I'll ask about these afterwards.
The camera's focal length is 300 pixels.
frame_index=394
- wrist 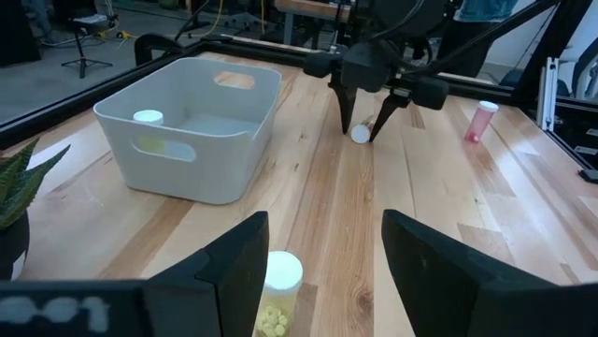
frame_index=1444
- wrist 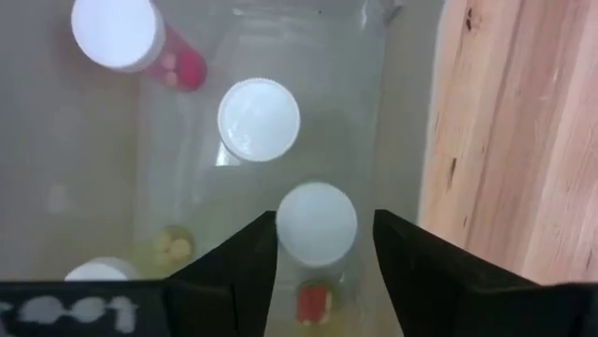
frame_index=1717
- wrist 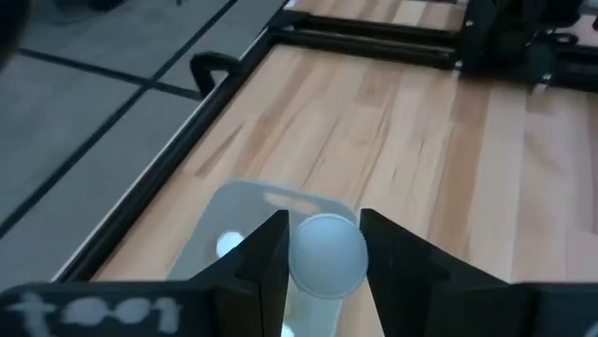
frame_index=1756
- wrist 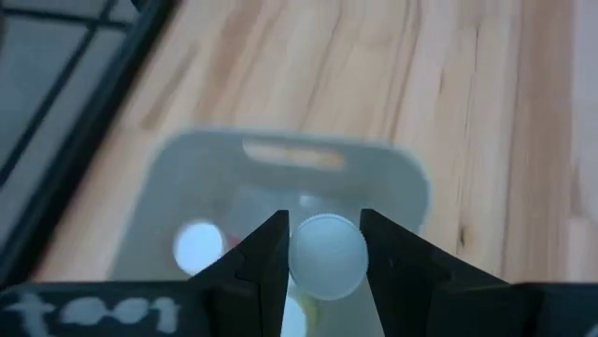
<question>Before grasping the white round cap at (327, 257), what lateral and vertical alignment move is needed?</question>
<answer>Adjust 0.2 cm left and 0.1 cm down.</answer>
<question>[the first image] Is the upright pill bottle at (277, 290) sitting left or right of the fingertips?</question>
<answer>Left!</answer>
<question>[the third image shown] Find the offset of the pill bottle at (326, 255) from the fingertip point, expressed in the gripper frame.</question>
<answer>The fingertips need to go 0.2 cm left, 0.1 cm down and 1.7 cm back.</answer>
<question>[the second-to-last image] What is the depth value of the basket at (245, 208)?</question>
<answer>32.9 cm from the camera.</answer>
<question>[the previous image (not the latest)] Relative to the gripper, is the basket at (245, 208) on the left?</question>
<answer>Yes.</answer>
